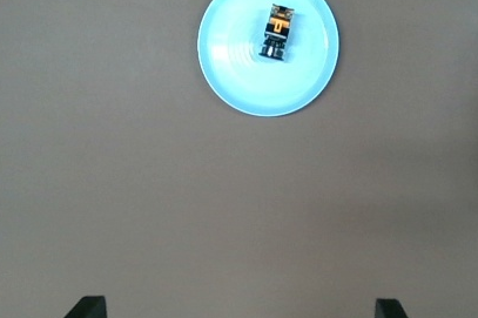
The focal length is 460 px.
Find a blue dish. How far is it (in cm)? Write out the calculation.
Pixel: (263, 87)
Edge pixels: (197, 44), (338, 44)
Size in the image = 338 - 197 = 141 px
Actual size ~ 18.5 cm
Depth = focal length * actual size / size in the image = 460 * 18.5 / 141 = 60.4 cm
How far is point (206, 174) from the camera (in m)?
0.640
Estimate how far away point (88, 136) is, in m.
0.642
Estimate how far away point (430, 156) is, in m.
0.621
